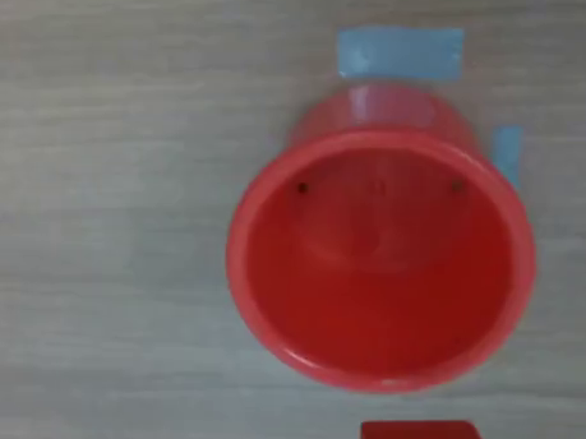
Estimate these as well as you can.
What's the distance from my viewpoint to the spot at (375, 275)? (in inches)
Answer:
The depth is 12.2 in.
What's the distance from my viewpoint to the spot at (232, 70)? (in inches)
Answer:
The depth is 11.6 in.
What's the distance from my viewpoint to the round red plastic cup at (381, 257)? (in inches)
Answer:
The depth is 12.3 in.
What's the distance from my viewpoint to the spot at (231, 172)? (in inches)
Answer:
The depth is 12.4 in.
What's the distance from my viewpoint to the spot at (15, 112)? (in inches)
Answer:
The depth is 12.4 in.
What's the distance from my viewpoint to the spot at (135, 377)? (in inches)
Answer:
The depth is 14.5 in.
